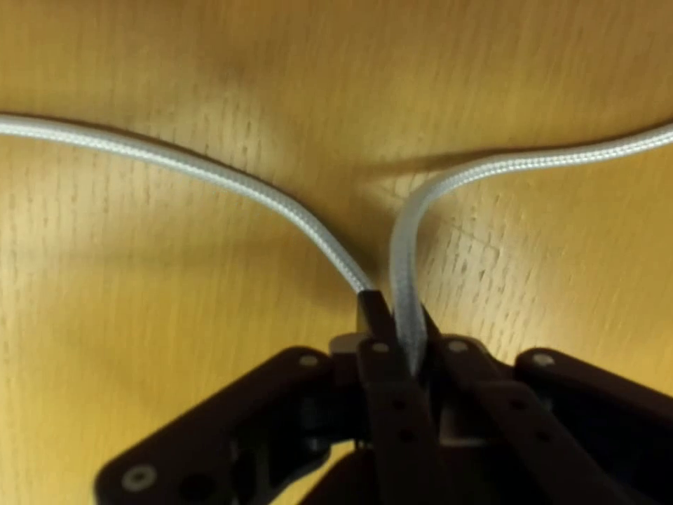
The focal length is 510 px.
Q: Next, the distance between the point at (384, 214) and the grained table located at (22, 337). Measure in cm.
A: approx 13.7 cm
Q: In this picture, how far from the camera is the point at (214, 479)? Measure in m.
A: The camera is 0.084 m from the point at (214, 479).
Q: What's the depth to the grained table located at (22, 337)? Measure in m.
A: Maybe 0.178 m.
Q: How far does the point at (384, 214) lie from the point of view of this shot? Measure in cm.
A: I'd say 17.8 cm.
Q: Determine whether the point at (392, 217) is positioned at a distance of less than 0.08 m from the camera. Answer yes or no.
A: no
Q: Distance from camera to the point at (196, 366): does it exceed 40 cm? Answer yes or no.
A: no
